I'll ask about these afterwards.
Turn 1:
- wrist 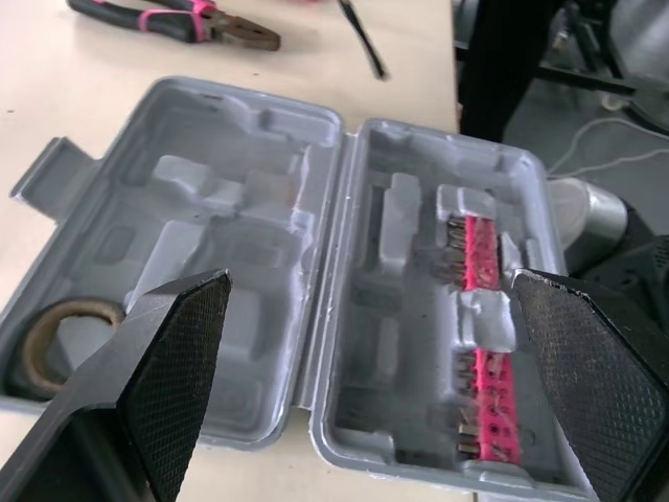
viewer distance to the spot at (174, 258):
194 mm
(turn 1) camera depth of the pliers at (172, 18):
296 mm
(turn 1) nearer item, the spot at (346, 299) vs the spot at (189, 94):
the spot at (346, 299)
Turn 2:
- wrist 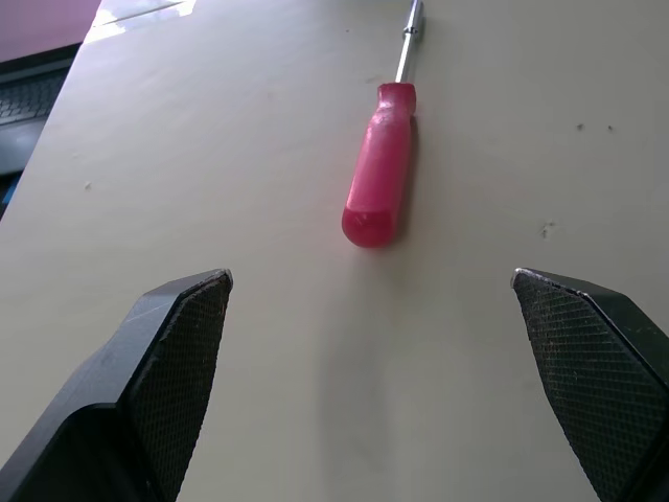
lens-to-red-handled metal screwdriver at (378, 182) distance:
154 mm
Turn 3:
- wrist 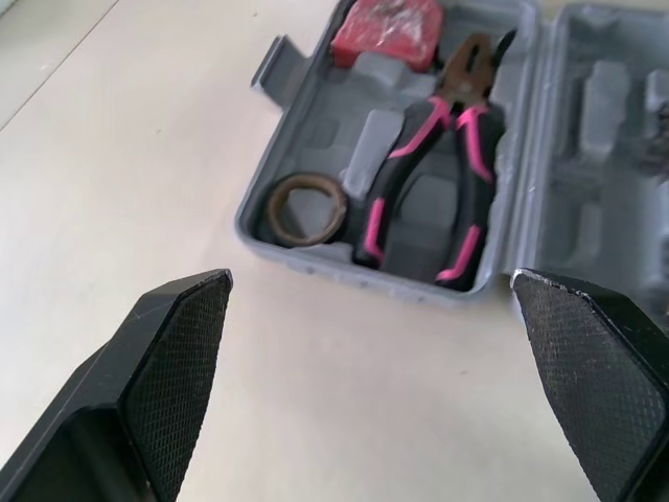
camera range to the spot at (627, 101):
219 mm
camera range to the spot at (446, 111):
213 mm
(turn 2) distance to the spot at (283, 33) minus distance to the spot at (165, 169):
51 mm
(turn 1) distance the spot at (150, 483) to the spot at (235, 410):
114 mm
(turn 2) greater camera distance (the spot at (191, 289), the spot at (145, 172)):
the spot at (145, 172)
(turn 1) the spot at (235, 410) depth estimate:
170 mm
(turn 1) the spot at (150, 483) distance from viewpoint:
61 mm
